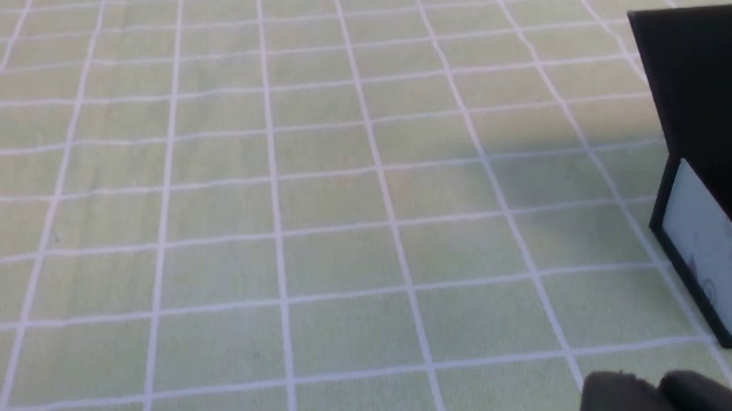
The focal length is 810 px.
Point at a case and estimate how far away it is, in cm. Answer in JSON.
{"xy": [713, 106], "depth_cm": 29.1}
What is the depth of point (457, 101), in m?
0.41
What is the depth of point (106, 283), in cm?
32.8
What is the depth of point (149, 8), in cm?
51.3
